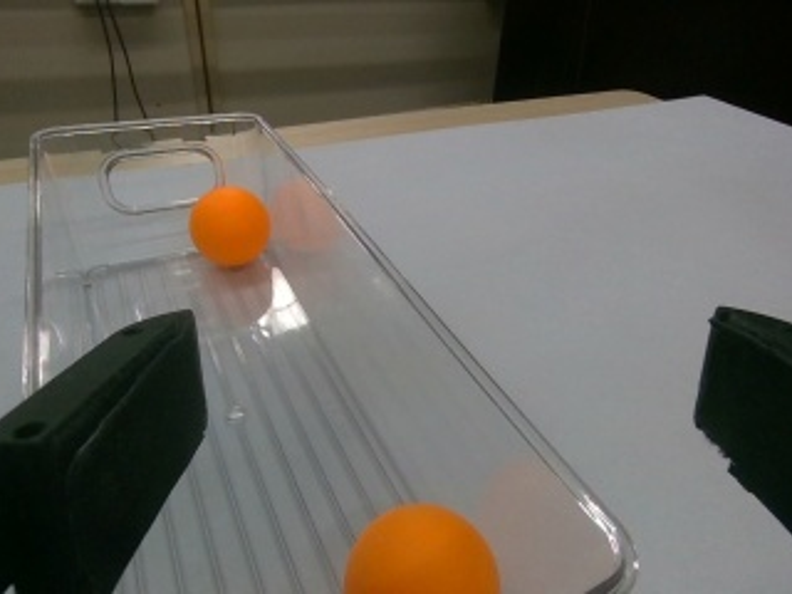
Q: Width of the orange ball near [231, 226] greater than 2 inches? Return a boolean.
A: false
